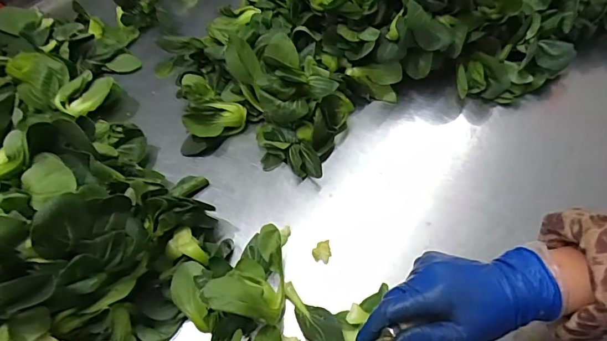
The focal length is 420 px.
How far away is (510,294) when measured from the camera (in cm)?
31.8

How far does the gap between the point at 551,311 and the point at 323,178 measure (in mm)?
310

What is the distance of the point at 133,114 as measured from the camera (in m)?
0.66

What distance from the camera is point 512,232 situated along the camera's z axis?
0.51 meters

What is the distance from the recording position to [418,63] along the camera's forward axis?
0.62 meters

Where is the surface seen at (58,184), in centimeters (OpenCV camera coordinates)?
(-26.4, 1.5, 44.8)

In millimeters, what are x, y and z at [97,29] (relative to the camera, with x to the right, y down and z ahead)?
(-366, -250, 736)

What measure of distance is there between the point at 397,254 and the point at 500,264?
16.7 cm

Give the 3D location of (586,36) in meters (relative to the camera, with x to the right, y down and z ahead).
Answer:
(0.447, -0.212, 0.656)

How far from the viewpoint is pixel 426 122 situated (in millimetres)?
626

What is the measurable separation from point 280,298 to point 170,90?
0.40 metres

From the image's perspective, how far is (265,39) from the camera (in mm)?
594

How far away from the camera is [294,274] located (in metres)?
0.49

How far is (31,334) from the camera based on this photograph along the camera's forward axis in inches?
14.40

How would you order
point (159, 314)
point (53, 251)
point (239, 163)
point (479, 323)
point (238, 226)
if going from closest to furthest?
1. point (479, 323)
2. point (53, 251)
3. point (159, 314)
4. point (238, 226)
5. point (239, 163)

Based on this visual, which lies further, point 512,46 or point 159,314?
point 512,46

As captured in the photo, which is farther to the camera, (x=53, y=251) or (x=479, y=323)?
(x=53, y=251)

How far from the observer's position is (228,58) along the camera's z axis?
22.49 inches

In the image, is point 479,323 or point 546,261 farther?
point 546,261

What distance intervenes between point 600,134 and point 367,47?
35.1 cm

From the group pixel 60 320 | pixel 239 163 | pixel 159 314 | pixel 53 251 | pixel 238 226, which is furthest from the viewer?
pixel 239 163

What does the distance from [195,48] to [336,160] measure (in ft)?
0.98

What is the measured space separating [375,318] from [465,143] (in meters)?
0.35
